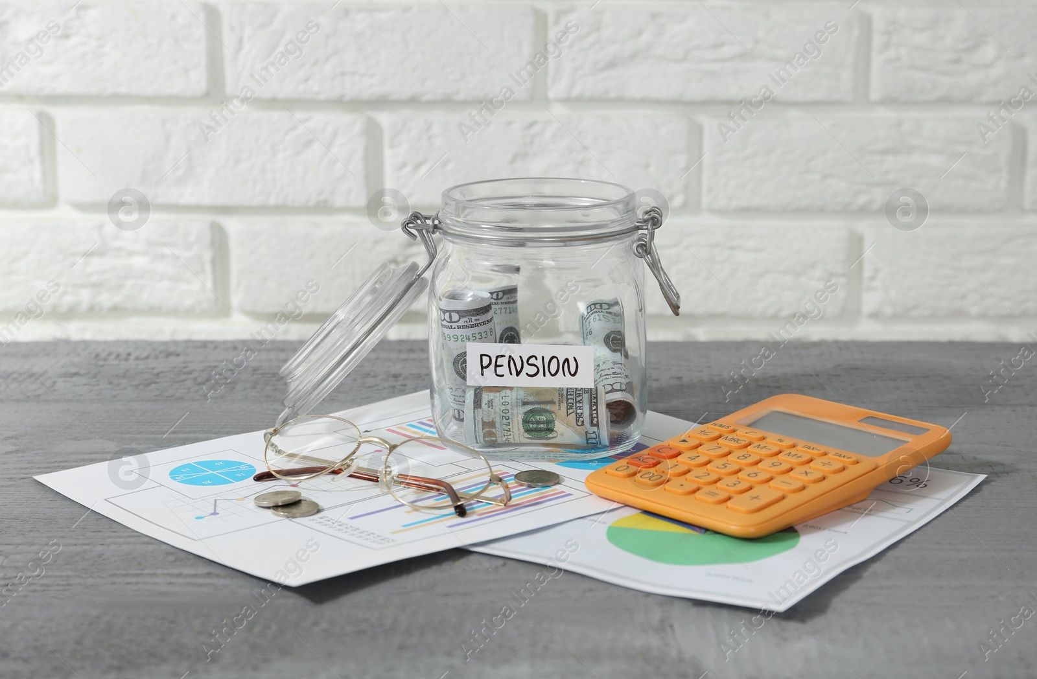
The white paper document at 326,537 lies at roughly 67.4 centimetres from the camera.
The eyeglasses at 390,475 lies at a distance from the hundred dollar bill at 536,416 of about 8.1 centimetres.
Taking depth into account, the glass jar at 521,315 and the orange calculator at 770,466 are 15.9 centimetres apart.
